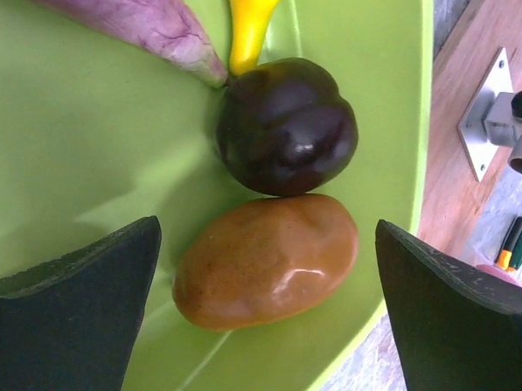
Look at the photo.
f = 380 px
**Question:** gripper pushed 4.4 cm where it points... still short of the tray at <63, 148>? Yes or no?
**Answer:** No.

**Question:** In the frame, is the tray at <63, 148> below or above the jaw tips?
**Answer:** Above.

